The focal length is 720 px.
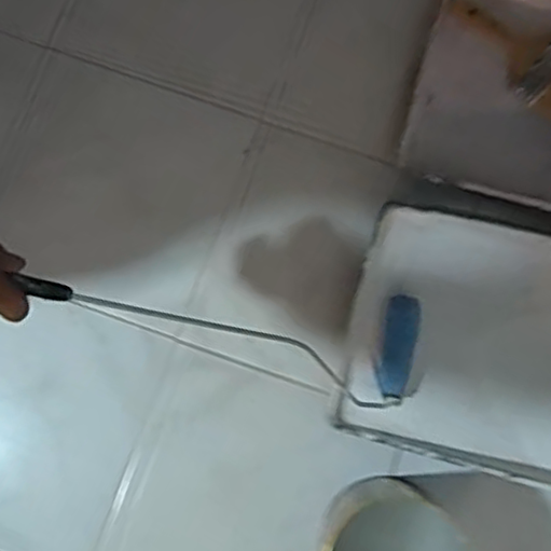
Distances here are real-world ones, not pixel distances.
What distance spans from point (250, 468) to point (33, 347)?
0.314m

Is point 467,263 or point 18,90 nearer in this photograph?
point 467,263

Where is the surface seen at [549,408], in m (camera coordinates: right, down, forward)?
(0.329, 0.159, 0.854)

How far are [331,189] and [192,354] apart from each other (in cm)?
27.4

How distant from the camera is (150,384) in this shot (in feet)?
3.027

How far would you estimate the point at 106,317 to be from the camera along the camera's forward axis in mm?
932

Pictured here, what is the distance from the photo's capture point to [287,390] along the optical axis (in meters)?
0.897

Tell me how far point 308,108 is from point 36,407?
0.522 meters

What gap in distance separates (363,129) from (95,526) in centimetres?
60.5

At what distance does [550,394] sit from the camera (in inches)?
33.70

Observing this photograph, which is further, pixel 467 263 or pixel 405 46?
pixel 405 46

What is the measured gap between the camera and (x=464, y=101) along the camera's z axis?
93.0 cm

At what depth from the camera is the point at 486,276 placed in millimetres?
876

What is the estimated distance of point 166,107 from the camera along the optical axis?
97.6 cm

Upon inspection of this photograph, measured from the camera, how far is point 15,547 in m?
0.908

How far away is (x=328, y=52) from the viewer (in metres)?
0.988

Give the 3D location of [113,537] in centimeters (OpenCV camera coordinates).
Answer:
(-19.5, 31.8, 90.0)

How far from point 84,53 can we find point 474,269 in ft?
1.954

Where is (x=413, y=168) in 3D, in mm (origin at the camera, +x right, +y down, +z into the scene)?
(173, -134, 896)

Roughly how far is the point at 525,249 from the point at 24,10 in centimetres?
74.7

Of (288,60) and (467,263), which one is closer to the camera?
(467,263)
